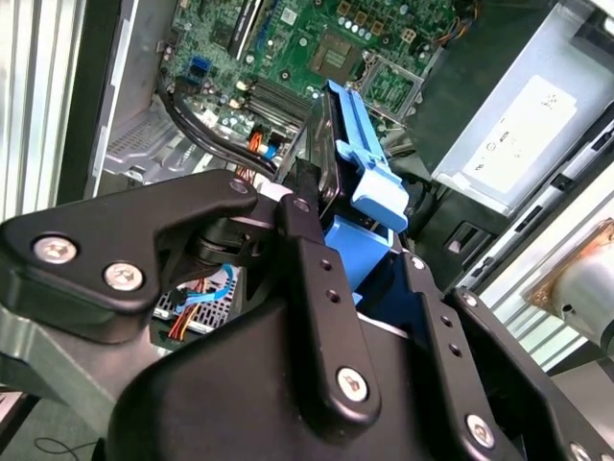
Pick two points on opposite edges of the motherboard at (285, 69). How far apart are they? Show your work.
Real size ≈ 26.8 cm
Edge pixels: (167, 69), (428, 69)
Apparent size = 428 − 167 = 261 px
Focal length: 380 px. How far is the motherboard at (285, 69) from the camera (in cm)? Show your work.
Depth = focal length × real size ÷ apparent size = 380 × 26.8 ÷ 261 = 39.0 cm
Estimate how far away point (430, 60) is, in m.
0.378
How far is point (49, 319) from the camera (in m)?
0.062
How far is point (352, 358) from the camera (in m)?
0.068
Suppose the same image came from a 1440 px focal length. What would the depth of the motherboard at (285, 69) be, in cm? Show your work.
Depth = focal length × real size ÷ apparent size = 1440 × 26.8 ÷ 261 = 147.9 cm
